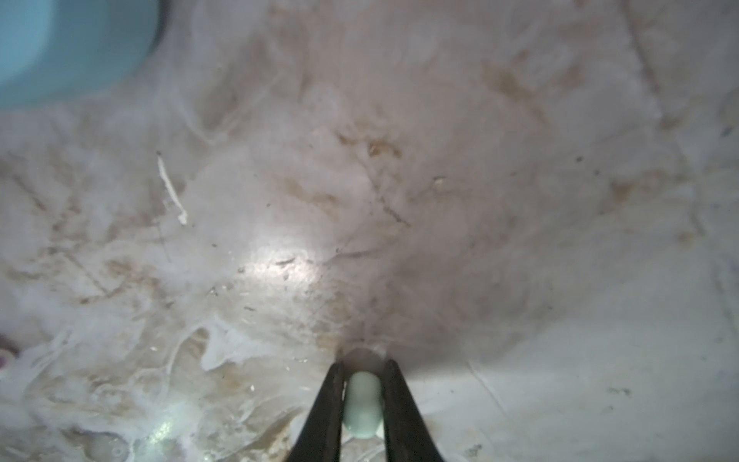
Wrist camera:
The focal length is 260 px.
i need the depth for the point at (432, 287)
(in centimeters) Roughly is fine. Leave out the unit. 8
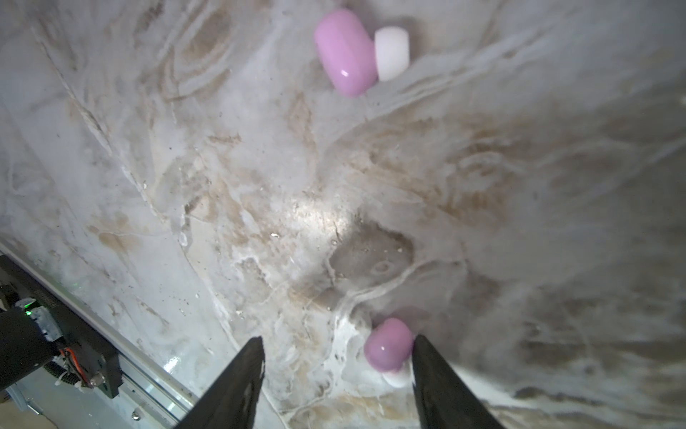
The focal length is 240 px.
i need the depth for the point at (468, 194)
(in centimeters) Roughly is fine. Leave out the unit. 8
